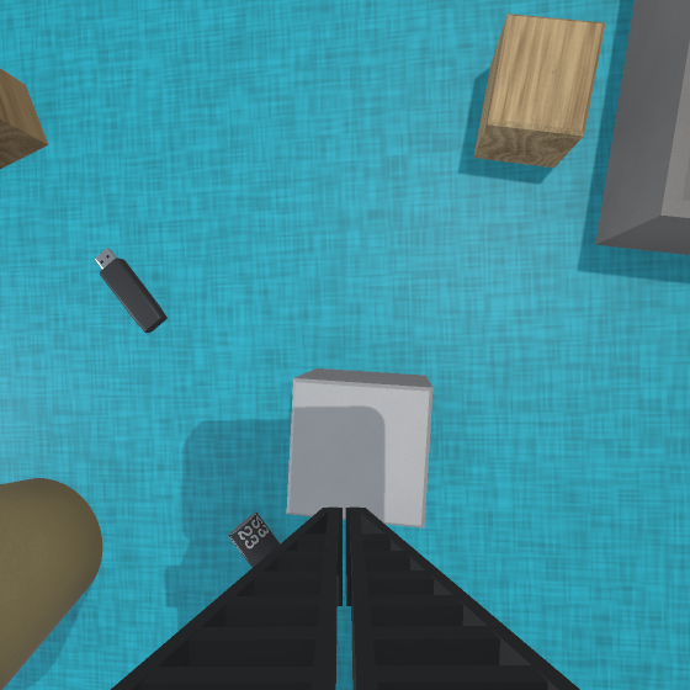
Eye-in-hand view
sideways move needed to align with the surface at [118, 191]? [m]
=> Left by 0.098 metres.
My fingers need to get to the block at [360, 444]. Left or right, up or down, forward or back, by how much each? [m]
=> Right by 0.005 metres, up by 0.008 metres, forward by 0.034 metres.
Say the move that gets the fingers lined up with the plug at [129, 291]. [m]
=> Left by 0.091 metres, up by 0.057 metres.
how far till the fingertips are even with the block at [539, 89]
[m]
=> 0.050 metres.
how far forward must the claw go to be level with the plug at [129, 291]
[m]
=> 0.089 metres.
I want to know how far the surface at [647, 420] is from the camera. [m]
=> 0.182 metres.
